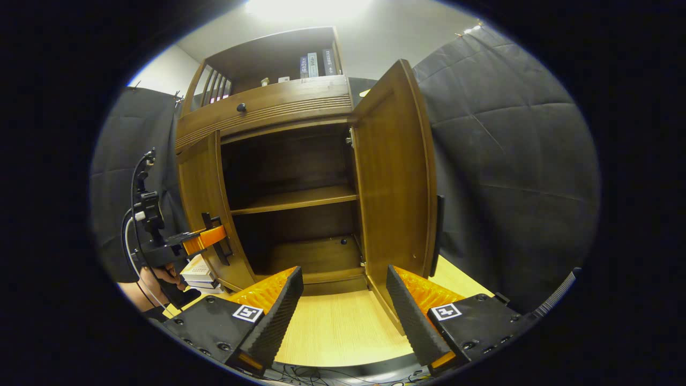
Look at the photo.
closest to lens, the surface at (x=223, y=302) or the surface at (x=263, y=289) ... The surface at (x=223, y=302)
closest to lens, the surface at (x=282, y=299) or the surface at (x=453, y=304) ... The surface at (x=453, y=304)
closest to lens, the surface at (x=226, y=303) or the surface at (x=426, y=297) ... The surface at (x=226, y=303)
range to the surface at (x=270, y=308) ... 7.4cm
